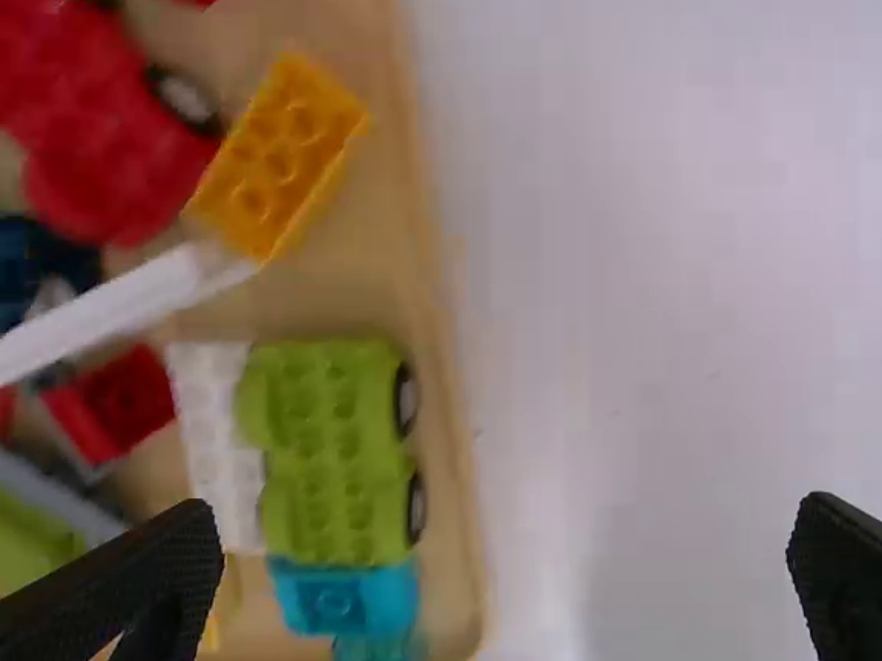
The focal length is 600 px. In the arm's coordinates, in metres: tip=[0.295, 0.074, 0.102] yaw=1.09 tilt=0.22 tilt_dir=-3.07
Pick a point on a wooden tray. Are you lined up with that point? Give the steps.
Wooden tray: pixel (456, 523)
Where the gripper would land: (546, 311)
Offset right in the image ≈ -0.037 m
Offset up in the image ≈ -0.095 m
Image right, in the arm's axes = (cos(yaw), sin(yaw)) = (cos(1.09), sin(1.09)) = (0.462, 0.887)
Image up, in the arm's axes = (-sin(yaw), cos(yaw)) = (-0.887, 0.462)
Move = offset right × image right + offset up × image up = -0.037 × (0.462, 0.887) + (-0.095) × (-0.887, 0.462) = (0.067, -0.077) m
New position = tip + move = (0.295, 0.074) + (0.067, -0.077) = (0.362, -0.003) m
Distance to move = √(0.067² + (-0.077)²) = 0.102 m
Lined up (within 0.02 m)? 0.102 ≥ 0.02, so no
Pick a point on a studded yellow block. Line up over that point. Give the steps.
Studded yellow block: pixel (279, 155)
Where the gripper would land: (546, 311)
Offset right in the image ≈ -0.081 m
Offset up in the image ≈ 0.057 m
Image right, in the arm's axes = (cos(yaw), sin(yaw)) = (cos(1.09), sin(1.09)) = (0.462, 0.887)
Image up, in the arm's axes = (-sin(yaw), cos(yaw)) = (-0.887, 0.462)
Move = offset right × image right + offset up × image up = -0.081 × (0.462, 0.887) + 0.057 × (-0.887, 0.462) = (-0.088, -0.046) m
New position = tip + move = (0.295, 0.074) + (-0.088, -0.046) = (0.207, 0.028) m
Distance to move = √((-0.088)² + (-0.046)²) = 0.099 m
Lined up before the move (within 0.02 m)? 0.099 ≥ 0.02, so no
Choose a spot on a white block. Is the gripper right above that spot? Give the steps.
White block: pixel (223, 437)
Where the gripper would land: (546, 311)
Offset right in the image ≈ -0.127 m
Offset up in the image ≈ -0.051 m
Image right, in the arm's axes = (cos(yaw), sin(yaw)) = (cos(1.09), sin(1.09)) = (0.462, 0.887)
Image up, in the arm's axes = (-sin(yaw), cos(yaw)) = (-0.887, 0.462)
Move = offset right × image right + offset up × image up = -0.127 × (0.462, 0.887) + (-0.051) × (-0.887, 0.462) = (-0.013, -0.136) m
New position = tip + move = (0.295, 0.074) + (-0.013, -0.136) = (0.282, -0.062) m
Distance to move = √((-0.013)² + (-0.136)²) = 0.137 m
Lined up (within 0.02 m)? 0.137 ≥ 0.02, so no
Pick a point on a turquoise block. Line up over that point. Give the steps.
Turquoise block: pixel (350, 601)
Where the gripper would land: (546, 311)
Offset right in the image ≈ -0.076 m
Offset up in the image ≈ -0.118 m
Image right, in the arm's axes = (cos(yaw), sin(yaw)) = (cos(1.09), sin(1.09)) = (0.462, 0.887)
Image up, in the arm's axes = (-sin(yaw), cos(yaw)) = (-0.887, 0.462)
Move = offset right × image right + offset up × image up = -0.076 × (0.462, 0.887) + (-0.118) × (-0.887, 0.462) = (0.070, -0.122) m
New position = tip + move = (0.295, 0.074) + (0.070, -0.122) = (0.365, -0.048) m
Distance to move = √(0.070² + (-0.122)²) = 0.141 m
Lined up before the move (within 0.02 m)? 0.141 ≥ 0.02, so no
